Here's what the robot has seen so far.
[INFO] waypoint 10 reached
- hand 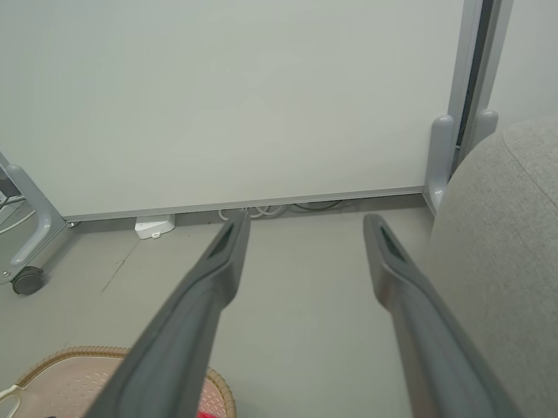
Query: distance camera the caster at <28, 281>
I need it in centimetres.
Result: 69.5
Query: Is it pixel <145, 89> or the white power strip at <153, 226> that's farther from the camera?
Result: white power strip at <153, 226>
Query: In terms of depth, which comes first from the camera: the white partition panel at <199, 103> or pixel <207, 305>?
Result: pixel <207, 305>
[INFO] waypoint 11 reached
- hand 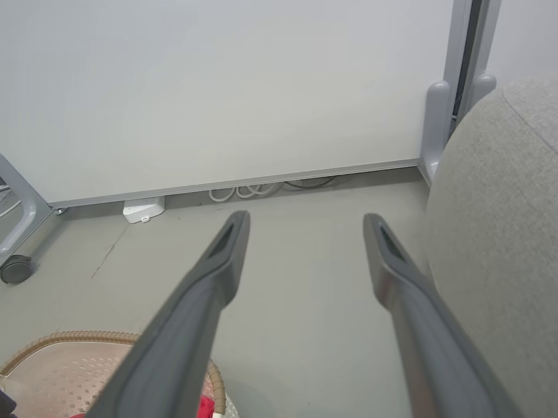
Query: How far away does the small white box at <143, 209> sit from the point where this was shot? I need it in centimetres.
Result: 75.4
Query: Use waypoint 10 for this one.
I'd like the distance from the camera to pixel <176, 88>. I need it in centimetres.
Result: 54.0
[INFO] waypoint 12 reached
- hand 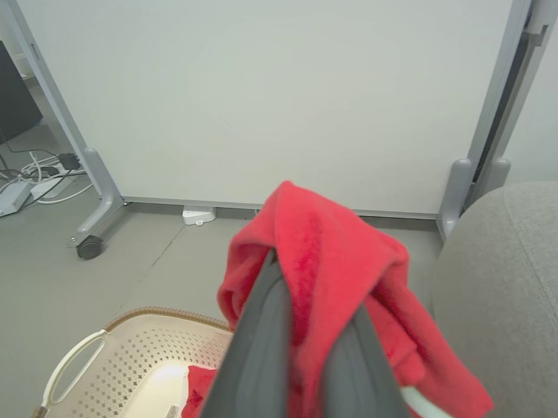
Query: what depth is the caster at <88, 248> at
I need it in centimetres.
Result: 81.7
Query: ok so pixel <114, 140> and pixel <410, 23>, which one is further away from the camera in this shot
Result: pixel <114, 140>
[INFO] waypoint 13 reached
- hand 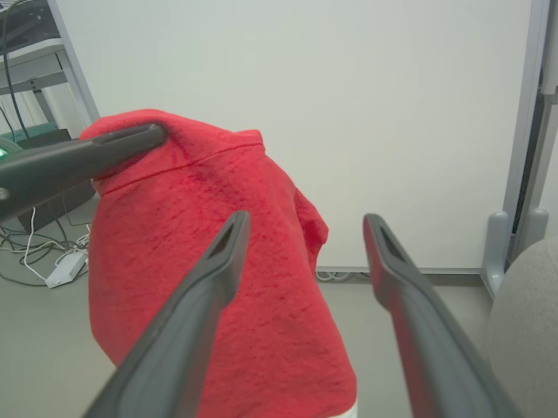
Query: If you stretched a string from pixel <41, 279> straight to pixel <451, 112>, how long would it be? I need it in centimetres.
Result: 150.2
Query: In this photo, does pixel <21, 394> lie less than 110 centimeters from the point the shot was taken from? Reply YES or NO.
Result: YES
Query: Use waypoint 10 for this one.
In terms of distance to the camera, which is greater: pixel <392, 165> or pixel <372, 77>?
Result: pixel <392, 165>
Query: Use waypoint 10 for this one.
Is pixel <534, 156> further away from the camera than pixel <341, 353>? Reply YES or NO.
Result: NO
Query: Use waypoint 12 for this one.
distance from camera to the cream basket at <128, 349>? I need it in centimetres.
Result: 50.2
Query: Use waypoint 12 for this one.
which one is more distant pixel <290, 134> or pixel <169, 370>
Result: pixel <290, 134>
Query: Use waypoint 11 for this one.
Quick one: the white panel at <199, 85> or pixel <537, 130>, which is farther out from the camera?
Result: white panel at <199, 85>
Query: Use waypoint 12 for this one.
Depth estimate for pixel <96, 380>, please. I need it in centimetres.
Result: 45.9
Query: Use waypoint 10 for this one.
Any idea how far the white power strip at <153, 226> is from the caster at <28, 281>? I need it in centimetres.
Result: 29.0
